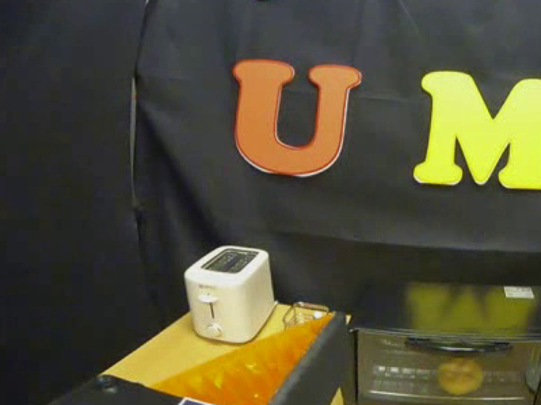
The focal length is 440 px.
Measured from the camera, the point at 167,175 is 1038 millimeters away.
Looking at the point at 186,213 and the point at 210,400, what sits nearer the lens is the point at 210,400.
Comparing the point at 176,308 with the point at 396,96, the nearer to the camera is the point at 396,96.
distance from the point at 167,175 to the point at 210,400 is roughly 973 millimeters
The distance from the point at 128,160 to the point at 176,308 is 430 millimeters.
The camera's distance to the point at 262,207 comes out to 994 millimeters.
Looking through the camera, the point at 128,160 is about 996 millimeters away.
